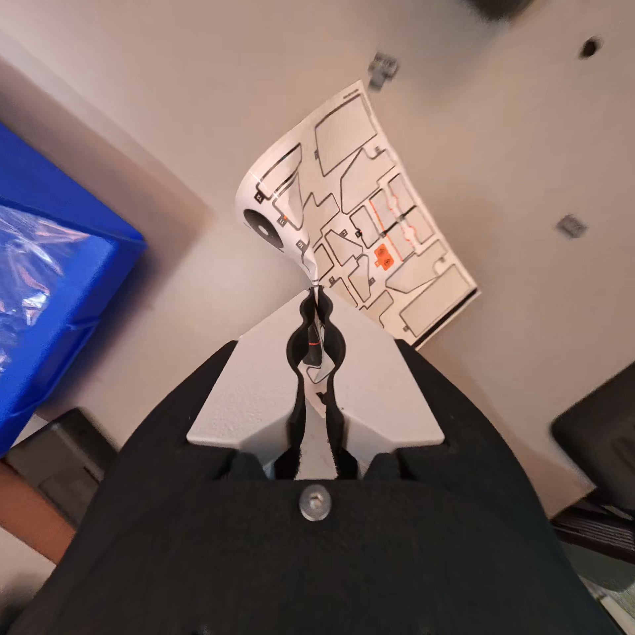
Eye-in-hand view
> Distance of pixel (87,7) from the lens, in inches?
6 in
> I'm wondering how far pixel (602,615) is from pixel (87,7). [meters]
0.32 m
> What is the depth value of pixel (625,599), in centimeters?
114 cm
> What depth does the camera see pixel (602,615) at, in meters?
0.04 m
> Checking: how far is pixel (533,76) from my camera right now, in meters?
0.17 m
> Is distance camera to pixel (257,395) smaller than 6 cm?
Nope
